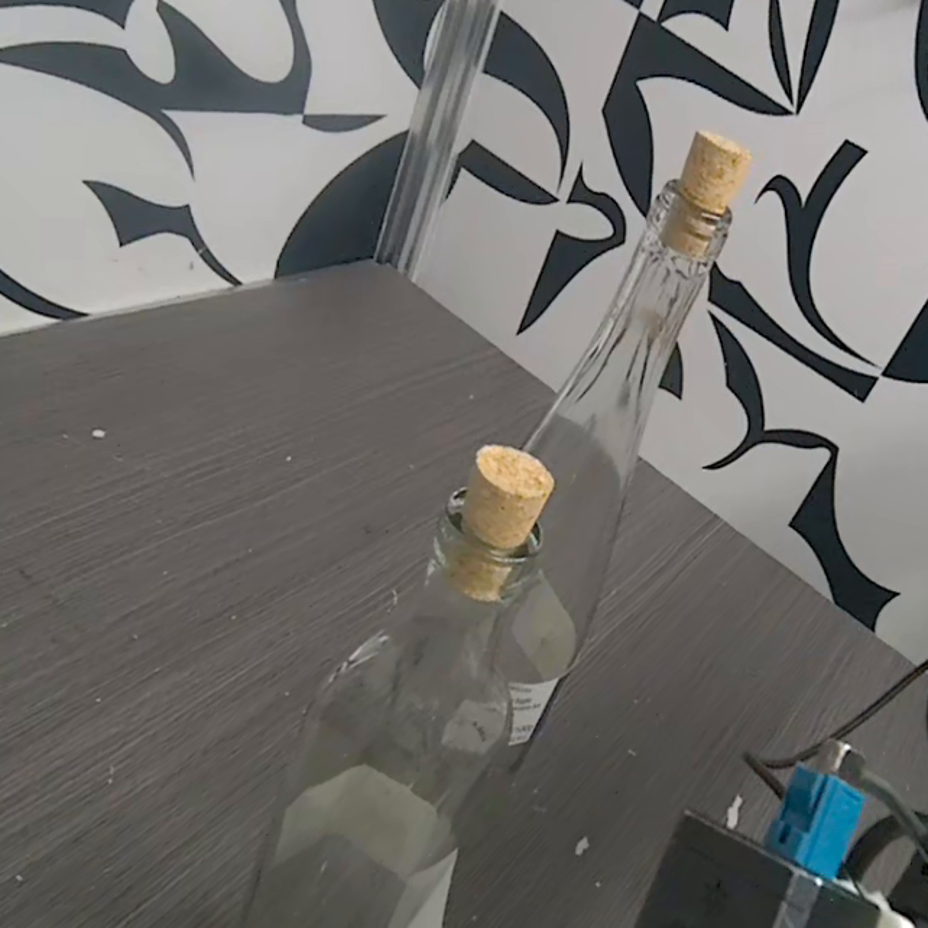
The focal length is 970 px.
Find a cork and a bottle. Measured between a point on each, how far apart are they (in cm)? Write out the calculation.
Cork: at (711, 181), depth ≈ 33.3 cm
Bottle: at (412, 710), depth ≈ 28.7 cm
Offset across the image ≈ 18.8 cm
Depth offset = 33.3 − 28.7 = 4.6 cm
Distance = √(offset across the image² + depth offset²) = √(18.8² + 4.6²) = 19.4 cm
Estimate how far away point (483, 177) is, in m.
0.94
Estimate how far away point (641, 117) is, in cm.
84.3
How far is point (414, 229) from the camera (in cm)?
97.6
